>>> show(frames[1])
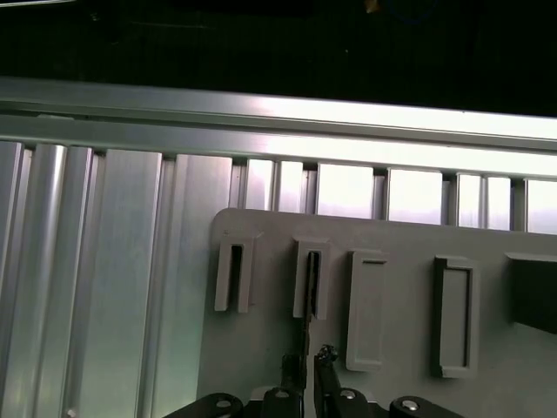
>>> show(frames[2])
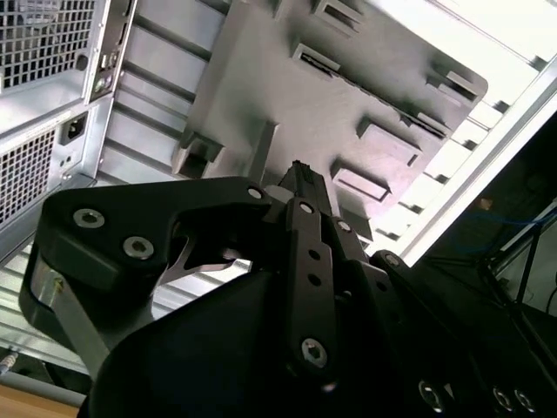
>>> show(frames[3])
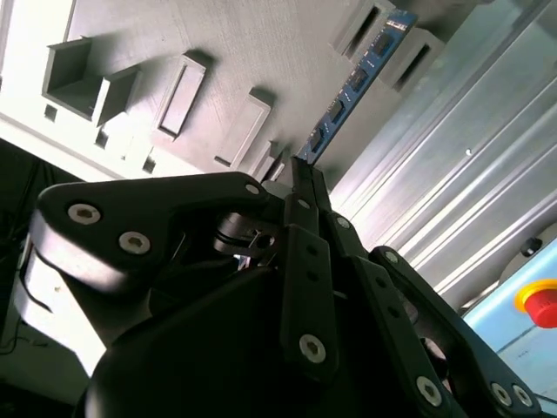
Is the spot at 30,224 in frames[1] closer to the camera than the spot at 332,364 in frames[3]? no
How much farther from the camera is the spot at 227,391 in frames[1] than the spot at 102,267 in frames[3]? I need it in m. 0.112 m
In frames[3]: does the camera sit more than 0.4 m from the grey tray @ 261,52 no
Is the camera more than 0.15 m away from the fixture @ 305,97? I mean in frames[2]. yes
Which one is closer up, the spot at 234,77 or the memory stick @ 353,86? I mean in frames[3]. the memory stick @ 353,86
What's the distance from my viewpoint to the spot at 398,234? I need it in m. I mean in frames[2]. 0.372 m
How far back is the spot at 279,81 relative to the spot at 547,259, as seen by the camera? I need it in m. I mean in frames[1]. 0.749 m
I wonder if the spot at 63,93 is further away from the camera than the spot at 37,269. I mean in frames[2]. yes
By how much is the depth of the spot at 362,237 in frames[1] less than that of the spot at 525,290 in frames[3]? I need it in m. 0.073 m
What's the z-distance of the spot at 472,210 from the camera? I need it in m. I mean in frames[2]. 1.200 m
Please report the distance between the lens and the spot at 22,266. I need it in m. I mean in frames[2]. 0.428 m
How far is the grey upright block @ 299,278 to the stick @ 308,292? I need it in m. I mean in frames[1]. 0.008 m
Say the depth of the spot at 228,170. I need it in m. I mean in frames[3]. 0.253 m
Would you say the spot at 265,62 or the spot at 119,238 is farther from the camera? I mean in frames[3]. the spot at 265,62
